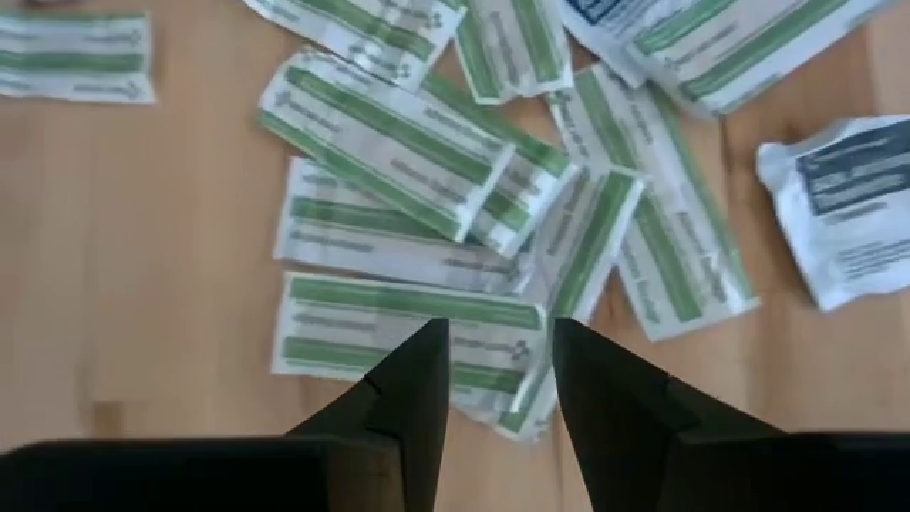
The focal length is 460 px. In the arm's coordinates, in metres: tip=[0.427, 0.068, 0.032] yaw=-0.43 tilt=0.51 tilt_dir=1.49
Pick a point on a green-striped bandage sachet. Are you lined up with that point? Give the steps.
Green-striped bandage sachet: pixel (74, 56)
Where the gripper would land: (517, 329)
Offset right in the image ≈ -0.167 m
Offset up in the image ≈ 0.104 m
Image right, in the arm's axes = (cos(yaw), sin(yaw)) = (cos(-0.43), sin(-0.43)) = (0.909, -0.417)
Image up, in the arm's axes = (-sin(yaw), cos(yaw)) = (0.417, 0.909)
Move = offset right × image right + offset up × image up = -0.167 × (0.909, -0.417) + 0.104 × (0.417, 0.909) = (-0.108, 0.164) m
Target = tip + move = (0.427, 0.068) + (-0.108, 0.164) = (0.319, 0.232) m
Distance to move = √((-0.108)² + 0.164²) = 0.196 m
Lined up (within 0.02 m)? 0.196 ≥ 0.02, so no
